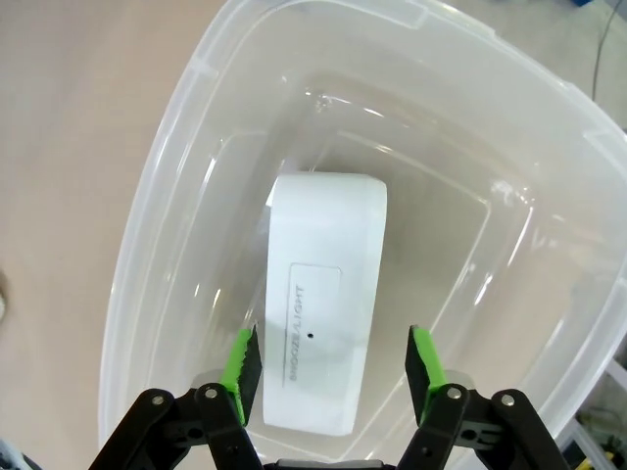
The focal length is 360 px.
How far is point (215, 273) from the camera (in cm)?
22.8
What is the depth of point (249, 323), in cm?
23.4
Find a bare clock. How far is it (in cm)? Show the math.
Location: (318, 305)
Opposite edges: (265, 295), (373, 308)
Apparent size = √((373 - 265)² + (308 - 295)²) = 109 px
Real size ≈ 4.7 cm
Distance from the camera = focal length × real size / apparent size = 360 × 4.7 / 109 = 15.5 cm
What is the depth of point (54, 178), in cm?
21.9
